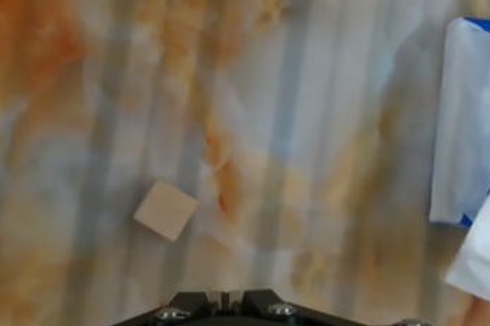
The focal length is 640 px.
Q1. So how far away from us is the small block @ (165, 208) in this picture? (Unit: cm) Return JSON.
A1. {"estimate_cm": 26.9}

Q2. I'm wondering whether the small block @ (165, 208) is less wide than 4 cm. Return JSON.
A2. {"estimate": true}

